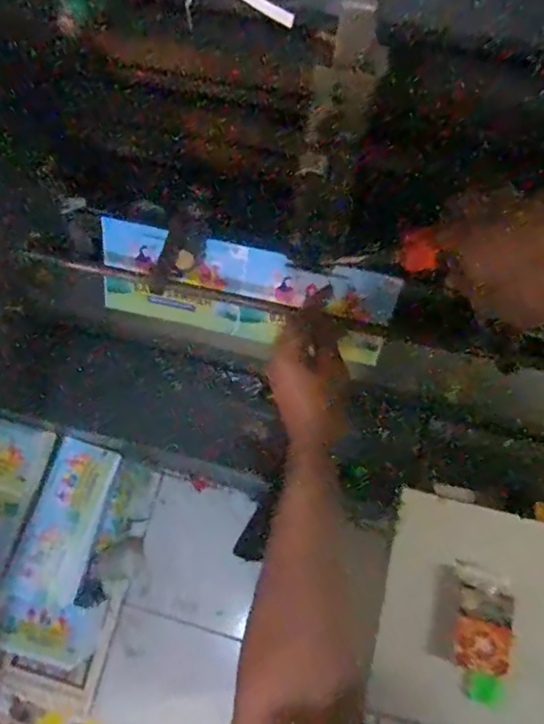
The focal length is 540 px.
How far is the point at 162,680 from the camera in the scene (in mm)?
1262

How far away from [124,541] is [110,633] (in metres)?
0.204

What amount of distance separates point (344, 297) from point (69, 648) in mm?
950

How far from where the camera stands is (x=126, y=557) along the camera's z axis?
50.22 inches

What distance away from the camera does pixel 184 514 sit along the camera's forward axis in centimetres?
127.3

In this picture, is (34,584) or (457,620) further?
(34,584)

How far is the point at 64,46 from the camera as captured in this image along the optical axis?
1.556 ft

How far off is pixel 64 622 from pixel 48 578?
9.9 cm

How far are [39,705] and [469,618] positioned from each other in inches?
41.46

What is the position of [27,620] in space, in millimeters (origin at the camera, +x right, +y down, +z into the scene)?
(-498, 523, 1066)

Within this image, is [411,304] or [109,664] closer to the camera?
[411,304]

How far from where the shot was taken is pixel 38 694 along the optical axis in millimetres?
1180

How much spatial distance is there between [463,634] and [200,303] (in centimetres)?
46.4

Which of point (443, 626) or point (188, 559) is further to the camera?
point (188, 559)

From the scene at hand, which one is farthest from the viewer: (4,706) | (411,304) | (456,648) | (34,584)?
(4,706)

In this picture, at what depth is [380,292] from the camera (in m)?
0.541

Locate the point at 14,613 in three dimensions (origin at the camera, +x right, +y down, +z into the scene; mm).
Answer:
(-521, 507, 1060)

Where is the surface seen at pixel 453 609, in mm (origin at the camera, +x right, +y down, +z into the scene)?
(200, 276, 616)

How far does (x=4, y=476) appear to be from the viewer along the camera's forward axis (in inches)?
40.07

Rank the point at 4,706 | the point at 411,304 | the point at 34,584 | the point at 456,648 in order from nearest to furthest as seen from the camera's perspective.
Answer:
the point at 411,304 → the point at 456,648 → the point at 34,584 → the point at 4,706

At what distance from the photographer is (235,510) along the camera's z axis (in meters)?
1.287

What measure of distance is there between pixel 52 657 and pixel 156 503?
370mm

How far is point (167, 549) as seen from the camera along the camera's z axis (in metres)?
1.238
